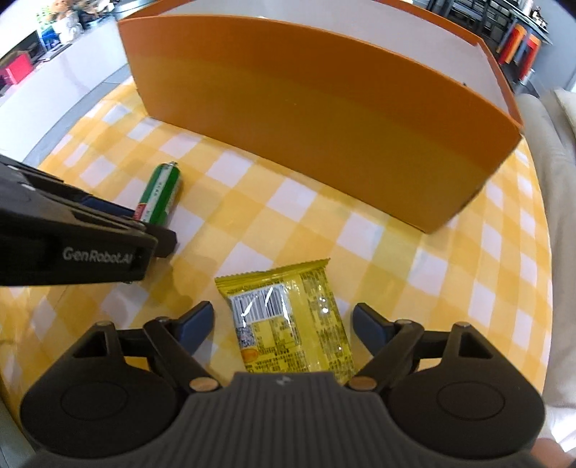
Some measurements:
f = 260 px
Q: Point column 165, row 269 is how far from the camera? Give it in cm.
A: 16.6 centimeters or so.
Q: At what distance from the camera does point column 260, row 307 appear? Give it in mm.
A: The depth is 141 millimeters.
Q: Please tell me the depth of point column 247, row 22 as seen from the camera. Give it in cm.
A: The depth is 10.9 centimeters.
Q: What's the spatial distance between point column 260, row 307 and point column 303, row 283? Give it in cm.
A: 2.7 centimeters
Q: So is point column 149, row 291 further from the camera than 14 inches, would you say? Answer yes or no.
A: no
